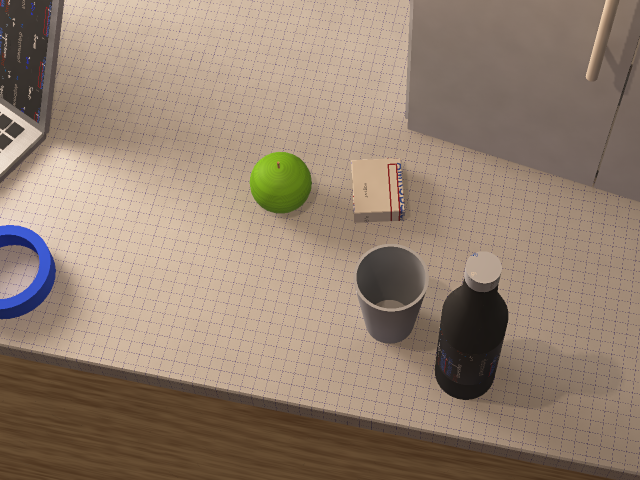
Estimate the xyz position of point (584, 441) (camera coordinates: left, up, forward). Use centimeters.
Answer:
(-25.7, -19.5, 115.8)

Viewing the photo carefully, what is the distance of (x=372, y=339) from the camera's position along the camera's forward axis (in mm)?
1218

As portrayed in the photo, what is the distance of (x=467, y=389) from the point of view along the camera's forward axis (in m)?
1.16

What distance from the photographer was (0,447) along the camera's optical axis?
2.00m

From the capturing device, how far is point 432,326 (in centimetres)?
122.2

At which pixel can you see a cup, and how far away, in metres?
[390, 288], 1.215 metres

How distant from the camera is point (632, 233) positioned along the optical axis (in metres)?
1.26

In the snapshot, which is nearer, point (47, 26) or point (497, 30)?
point (497, 30)

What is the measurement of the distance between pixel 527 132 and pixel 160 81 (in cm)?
42.9

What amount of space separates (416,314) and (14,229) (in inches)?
17.25

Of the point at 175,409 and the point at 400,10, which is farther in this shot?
the point at 175,409

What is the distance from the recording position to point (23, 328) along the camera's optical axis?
1.24 m

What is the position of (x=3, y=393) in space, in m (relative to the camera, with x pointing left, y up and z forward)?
(0.543, -0.263, 2.049)

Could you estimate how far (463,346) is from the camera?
107.1 cm

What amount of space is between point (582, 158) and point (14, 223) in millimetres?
613

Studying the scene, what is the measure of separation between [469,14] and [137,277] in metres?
0.44

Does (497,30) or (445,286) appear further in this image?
(445,286)

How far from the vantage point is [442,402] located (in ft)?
3.88

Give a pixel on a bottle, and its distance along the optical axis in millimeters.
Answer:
(472, 330), 1050 millimeters
